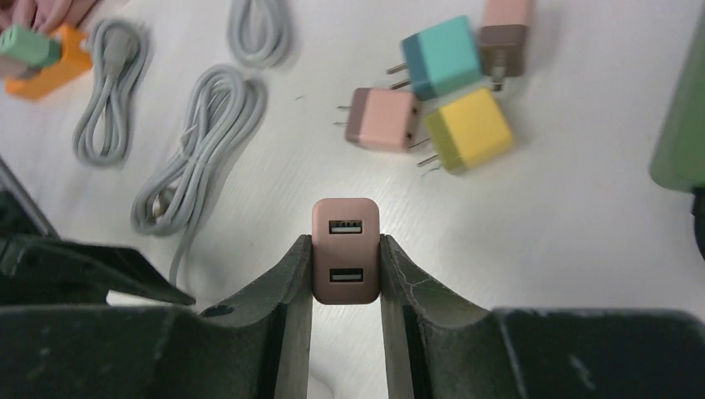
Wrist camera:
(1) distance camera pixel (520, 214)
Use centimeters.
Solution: 22.6 cm
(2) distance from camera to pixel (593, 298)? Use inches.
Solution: 8.0 in
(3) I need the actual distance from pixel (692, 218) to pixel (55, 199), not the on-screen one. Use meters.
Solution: 0.652 m
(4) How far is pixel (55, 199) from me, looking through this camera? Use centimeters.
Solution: 48.3 cm
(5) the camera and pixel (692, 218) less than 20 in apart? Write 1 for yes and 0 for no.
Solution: 1
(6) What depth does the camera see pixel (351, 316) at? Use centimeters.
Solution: 27.1 cm
